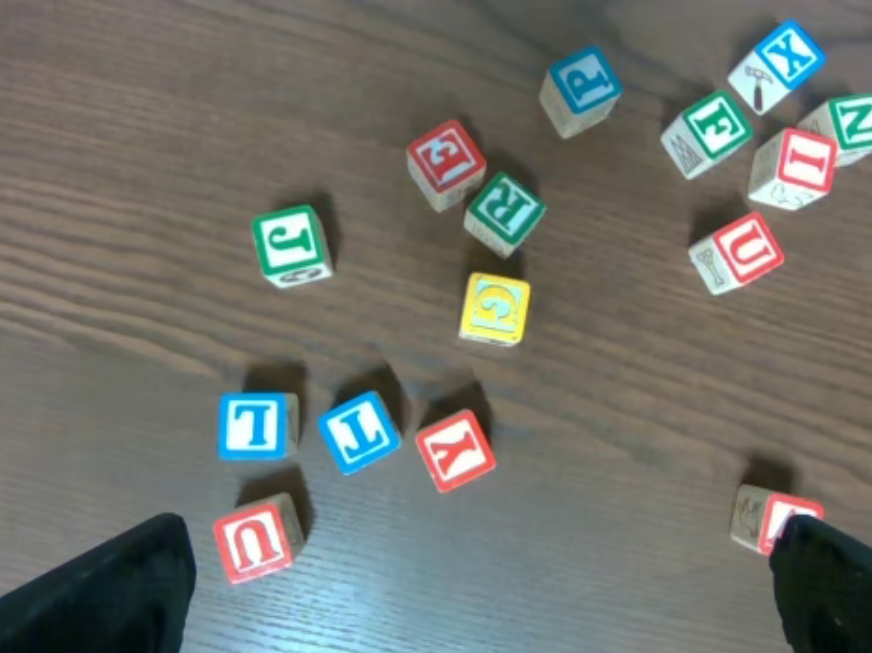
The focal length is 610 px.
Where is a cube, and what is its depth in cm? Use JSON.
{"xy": [708, 131], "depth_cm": 31.1}
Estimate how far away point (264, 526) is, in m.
0.277
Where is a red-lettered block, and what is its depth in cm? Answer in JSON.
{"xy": [455, 448], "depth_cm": 28.6}
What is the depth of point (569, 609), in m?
0.313
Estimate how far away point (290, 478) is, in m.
0.308
